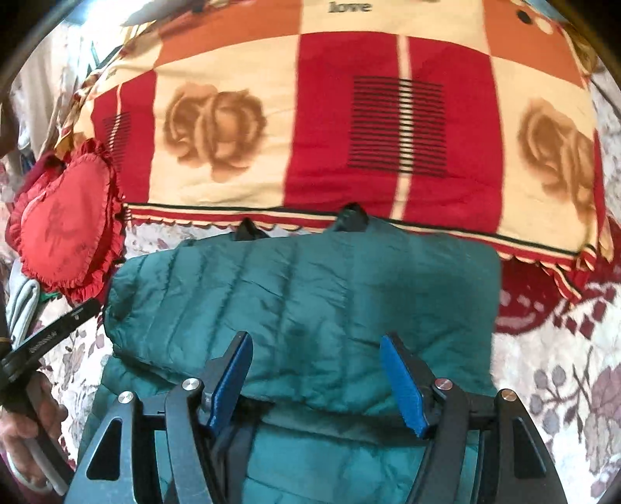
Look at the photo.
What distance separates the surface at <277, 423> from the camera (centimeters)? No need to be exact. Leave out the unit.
15

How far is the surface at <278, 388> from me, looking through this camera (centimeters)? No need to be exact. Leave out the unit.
14

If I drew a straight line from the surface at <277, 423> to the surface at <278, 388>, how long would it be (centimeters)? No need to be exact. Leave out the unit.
4

